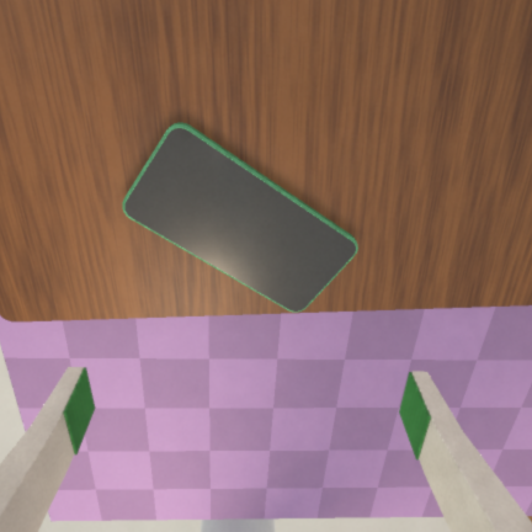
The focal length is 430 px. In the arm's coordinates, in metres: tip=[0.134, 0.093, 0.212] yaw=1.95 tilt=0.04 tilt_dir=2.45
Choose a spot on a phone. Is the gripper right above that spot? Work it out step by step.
Phone: at (237, 219)
Going straight down, the gripper lands at: (240, 192)
Offset right in the image ≈ -0.002 m
Offset up in the image ≈ -0.020 m
Image right, in the arm's axes = (cos(yaw), sin(yaw)) = (cos(1.95), sin(1.95)) = (-0.370, 0.929)
Image up, in the arm's axes = (-sin(yaw), cos(yaw)) = (-0.929, -0.370)
Move = offset right × image right + offset up × image up = -0.002 × (-0.370, 0.929) + (-0.020) × (-0.929, -0.370) = (0.019, 0.006) m
Target = tip + move = (0.134, 0.093) + (0.019, 0.006) = (0.153, 0.099) m
Length of the move = √(0.019² + 0.006²) = 0.01992 m
Lined up (within 0.02 m)? 0.01992 < 0.02, so yes
